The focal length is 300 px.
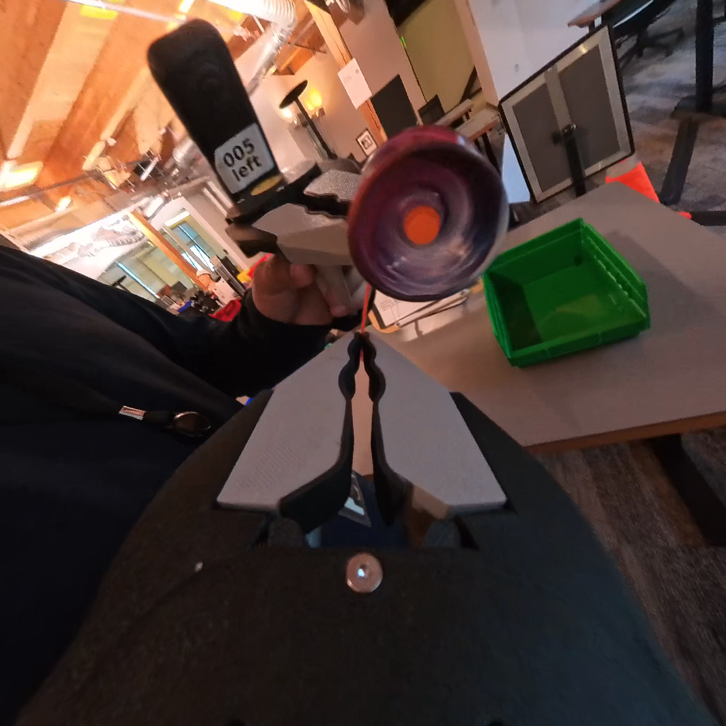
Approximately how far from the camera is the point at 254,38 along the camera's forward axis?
4207 mm

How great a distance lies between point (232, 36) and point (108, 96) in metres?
1.84

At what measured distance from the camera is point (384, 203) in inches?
4.21

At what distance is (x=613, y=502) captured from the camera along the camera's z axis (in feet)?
3.20

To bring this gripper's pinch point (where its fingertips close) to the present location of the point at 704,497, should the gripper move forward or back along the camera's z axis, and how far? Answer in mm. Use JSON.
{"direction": "forward", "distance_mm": 703}

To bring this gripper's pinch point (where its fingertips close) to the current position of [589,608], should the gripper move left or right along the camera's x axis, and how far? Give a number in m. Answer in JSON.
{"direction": "right", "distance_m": 0.037}

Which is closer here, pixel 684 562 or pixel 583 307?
pixel 583 307

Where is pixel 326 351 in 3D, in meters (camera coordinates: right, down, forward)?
(-0.014, -0.004, 0.116)

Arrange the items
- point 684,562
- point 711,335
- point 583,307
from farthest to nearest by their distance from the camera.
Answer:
point 684,562 > point 583,307 > point 711,335

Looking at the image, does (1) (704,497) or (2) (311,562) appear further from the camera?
(1) (704,497)

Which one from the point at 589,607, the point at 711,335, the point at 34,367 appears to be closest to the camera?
the point at 589,607

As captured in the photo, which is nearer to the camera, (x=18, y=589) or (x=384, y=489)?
(x=384, y=489)

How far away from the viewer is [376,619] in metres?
0.04

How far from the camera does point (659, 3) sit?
9.772 ft

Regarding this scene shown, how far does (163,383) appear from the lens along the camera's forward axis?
28.9cm

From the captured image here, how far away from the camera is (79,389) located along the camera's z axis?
0.22m

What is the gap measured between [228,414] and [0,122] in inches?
194.55

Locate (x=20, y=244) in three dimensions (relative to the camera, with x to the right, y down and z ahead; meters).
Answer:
(-4.522, -1.571, 4.023)

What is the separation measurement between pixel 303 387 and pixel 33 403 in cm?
23.0

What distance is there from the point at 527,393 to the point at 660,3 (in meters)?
5.04

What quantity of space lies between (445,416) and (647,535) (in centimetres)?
122.5

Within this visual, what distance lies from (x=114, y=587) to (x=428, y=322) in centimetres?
87.9

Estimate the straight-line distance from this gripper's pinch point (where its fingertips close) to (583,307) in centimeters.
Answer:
62.9

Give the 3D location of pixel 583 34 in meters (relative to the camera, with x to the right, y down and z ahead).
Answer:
(3.511, -5.228, 4.855)

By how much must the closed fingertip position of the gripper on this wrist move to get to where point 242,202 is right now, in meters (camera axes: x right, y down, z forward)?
(-0.085, -0.100, 0.064)

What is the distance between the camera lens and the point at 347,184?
0.17 meters

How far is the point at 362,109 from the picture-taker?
4.49m
